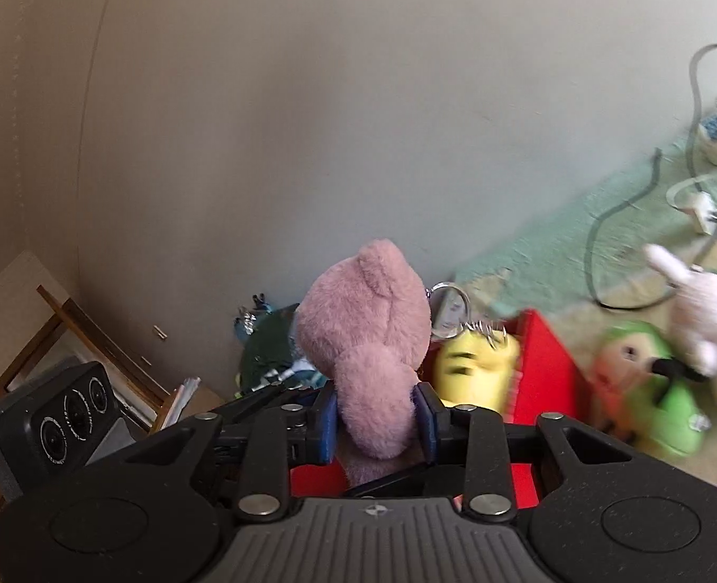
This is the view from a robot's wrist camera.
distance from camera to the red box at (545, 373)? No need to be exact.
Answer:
27 cm
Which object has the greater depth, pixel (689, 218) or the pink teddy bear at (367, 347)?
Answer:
pixel (689, 218)
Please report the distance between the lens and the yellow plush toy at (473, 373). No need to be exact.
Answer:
25 cm
